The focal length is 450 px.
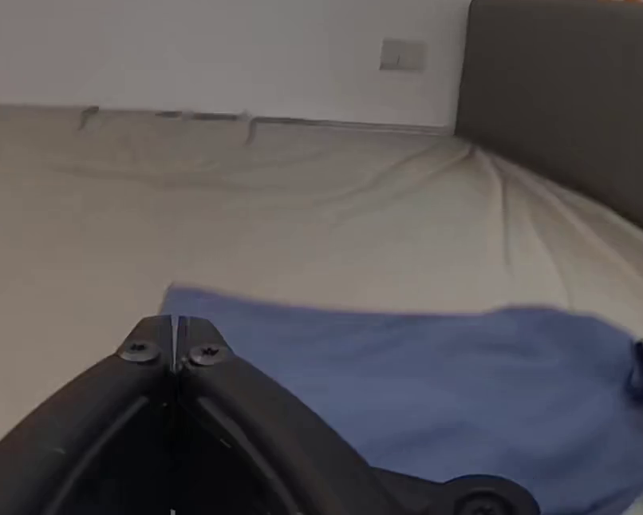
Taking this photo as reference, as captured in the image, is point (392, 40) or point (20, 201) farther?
point (392, 40)

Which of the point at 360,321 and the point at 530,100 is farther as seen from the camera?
the point at 530,100

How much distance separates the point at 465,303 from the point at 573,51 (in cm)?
84.5

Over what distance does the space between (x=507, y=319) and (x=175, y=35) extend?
1180 millimetres

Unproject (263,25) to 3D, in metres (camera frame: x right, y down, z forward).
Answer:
(-0.155, -0.713, 1.274)

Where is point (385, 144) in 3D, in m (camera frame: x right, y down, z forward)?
(0.198, -0.324, 1.336)

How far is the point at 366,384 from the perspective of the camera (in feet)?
1.609

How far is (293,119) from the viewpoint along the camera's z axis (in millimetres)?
1462

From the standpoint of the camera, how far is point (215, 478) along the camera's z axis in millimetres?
89

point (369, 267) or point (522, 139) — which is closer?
point (369, 267)

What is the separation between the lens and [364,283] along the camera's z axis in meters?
0.668

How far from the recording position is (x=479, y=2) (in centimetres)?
137.8

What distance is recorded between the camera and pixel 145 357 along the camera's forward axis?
0.091 m

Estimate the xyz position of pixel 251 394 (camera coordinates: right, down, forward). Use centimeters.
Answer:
(-1.2, 2.7, 8.6)

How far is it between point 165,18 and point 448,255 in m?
1.052

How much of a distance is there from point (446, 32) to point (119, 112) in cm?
116.8

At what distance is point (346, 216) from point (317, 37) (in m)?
0.790

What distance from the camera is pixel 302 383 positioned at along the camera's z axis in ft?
1.555

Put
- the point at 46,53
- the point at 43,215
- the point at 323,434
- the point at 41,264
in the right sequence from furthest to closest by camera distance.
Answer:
the point at 46,53
the point at 43,215
the point at 41,264
the point at 323,434

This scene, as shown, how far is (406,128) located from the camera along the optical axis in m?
1.563

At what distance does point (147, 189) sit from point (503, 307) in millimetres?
646

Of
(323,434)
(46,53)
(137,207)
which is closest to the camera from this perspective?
(323,434)

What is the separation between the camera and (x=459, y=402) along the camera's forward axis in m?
0.482
